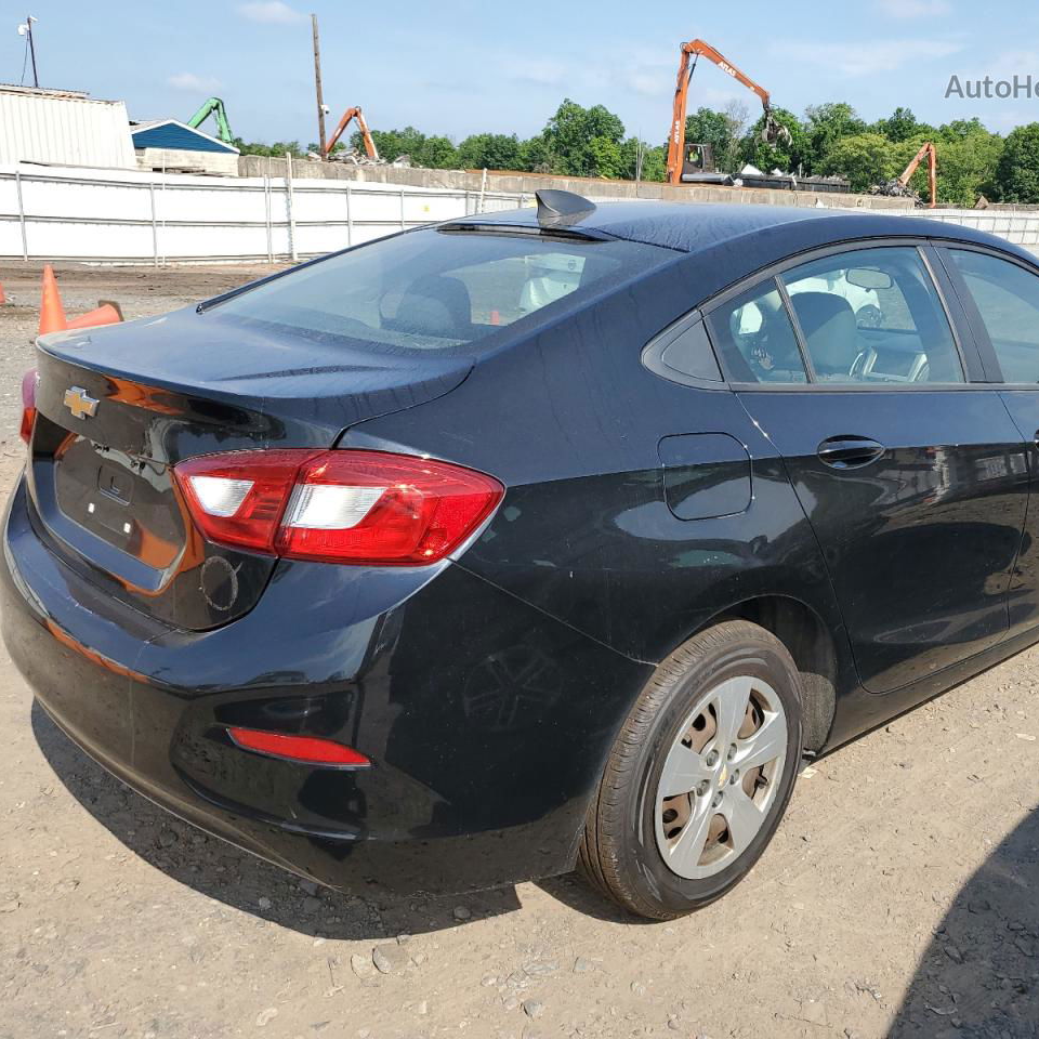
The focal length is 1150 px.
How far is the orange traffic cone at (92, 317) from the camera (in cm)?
523.0
